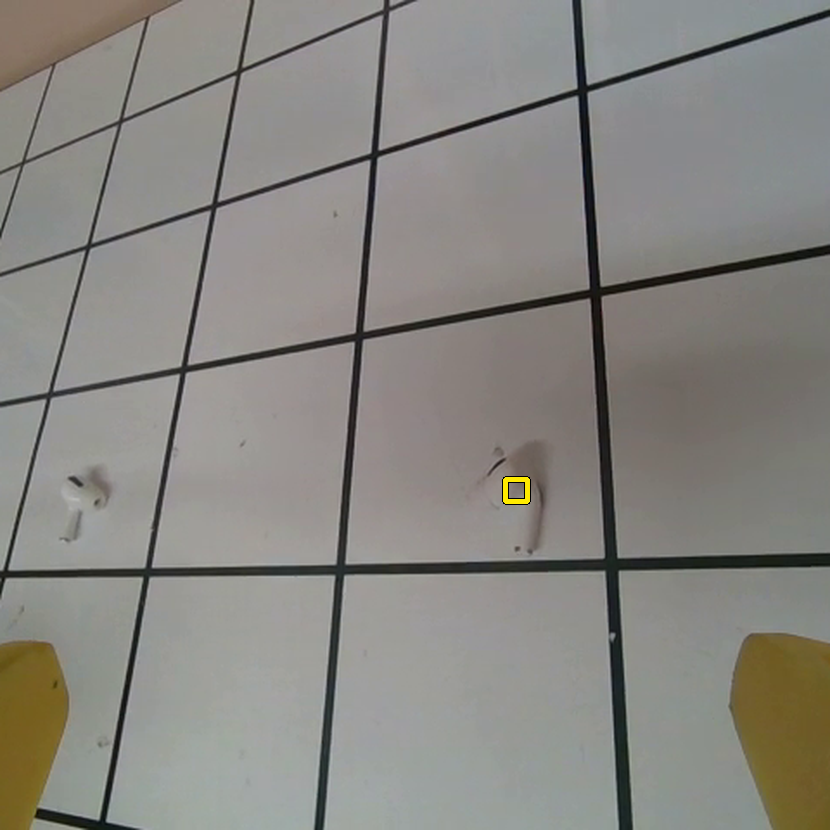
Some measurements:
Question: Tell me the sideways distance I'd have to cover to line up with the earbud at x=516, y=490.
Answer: right by 4.5 cm

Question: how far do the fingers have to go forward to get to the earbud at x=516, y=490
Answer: approximately 13.6 cm

